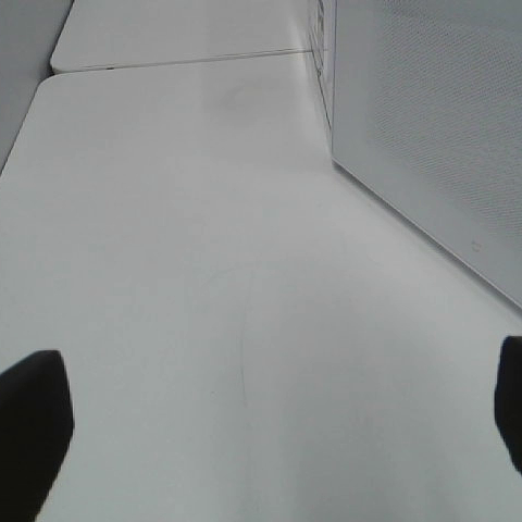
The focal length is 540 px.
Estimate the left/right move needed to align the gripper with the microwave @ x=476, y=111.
Right: 13.6 centimeters
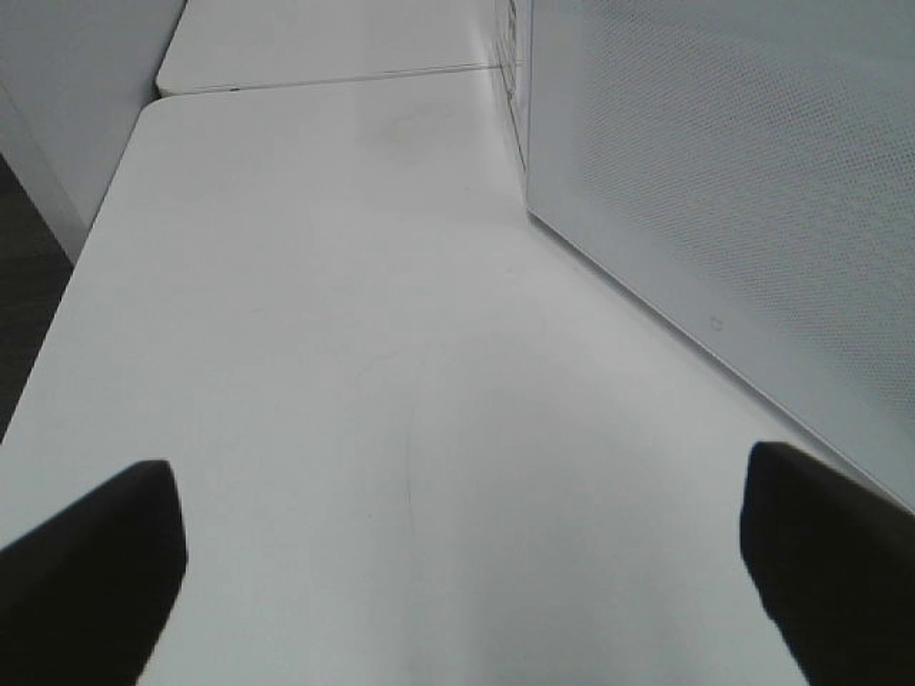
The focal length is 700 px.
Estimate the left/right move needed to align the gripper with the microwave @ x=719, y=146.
Right: 13.6 centimeters
